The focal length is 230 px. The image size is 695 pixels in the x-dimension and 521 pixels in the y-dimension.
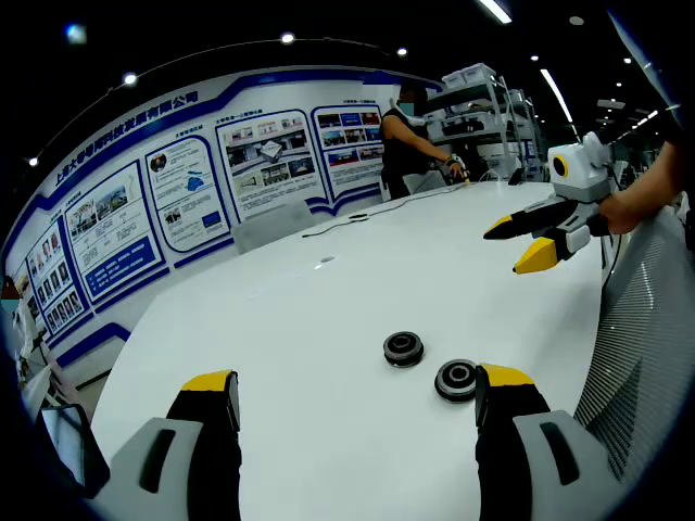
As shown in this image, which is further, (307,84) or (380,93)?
(380,93)

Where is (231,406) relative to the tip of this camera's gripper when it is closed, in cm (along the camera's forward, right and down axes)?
(-4.1, -5.5, 0.1)

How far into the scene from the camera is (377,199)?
9.038 ft

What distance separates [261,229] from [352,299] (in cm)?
85.8

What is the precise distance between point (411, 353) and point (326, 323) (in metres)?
0.156

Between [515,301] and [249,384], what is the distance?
0.373 m

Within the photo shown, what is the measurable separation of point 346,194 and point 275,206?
2.720ft

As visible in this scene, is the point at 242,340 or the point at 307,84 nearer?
the point at 242,340

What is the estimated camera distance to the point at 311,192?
90.45 inches

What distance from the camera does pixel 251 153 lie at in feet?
6.096

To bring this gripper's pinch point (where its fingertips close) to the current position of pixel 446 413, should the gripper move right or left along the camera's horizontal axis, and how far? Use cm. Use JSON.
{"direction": "right", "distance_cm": 7.8}

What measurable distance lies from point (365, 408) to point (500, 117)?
2.439 meters

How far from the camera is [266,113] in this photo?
1.804 metres

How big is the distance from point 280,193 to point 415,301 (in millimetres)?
2113

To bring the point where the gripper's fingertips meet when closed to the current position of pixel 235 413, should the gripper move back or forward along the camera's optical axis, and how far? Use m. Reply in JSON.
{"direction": "back", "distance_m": 0.039}

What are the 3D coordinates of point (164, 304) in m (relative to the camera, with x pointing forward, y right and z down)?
(0.631, -0.701, 0.142)

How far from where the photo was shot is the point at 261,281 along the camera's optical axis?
59.0 centimetres

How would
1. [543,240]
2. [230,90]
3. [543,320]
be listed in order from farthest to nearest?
[230,90], [543,320], [543,240]

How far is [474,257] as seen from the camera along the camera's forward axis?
1.359 feet

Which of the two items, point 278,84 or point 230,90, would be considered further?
point 278,84

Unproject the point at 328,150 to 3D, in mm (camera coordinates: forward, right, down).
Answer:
(2259, -273, -1256)

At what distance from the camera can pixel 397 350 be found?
228 millimetres

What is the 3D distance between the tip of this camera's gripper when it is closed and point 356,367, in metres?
0.139

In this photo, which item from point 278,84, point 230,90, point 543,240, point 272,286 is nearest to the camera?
point 543,240

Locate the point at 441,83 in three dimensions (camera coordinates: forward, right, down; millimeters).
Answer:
(2812, 1511, -3160)

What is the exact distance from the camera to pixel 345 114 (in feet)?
7.338

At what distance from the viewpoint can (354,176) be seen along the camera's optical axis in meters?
2.507
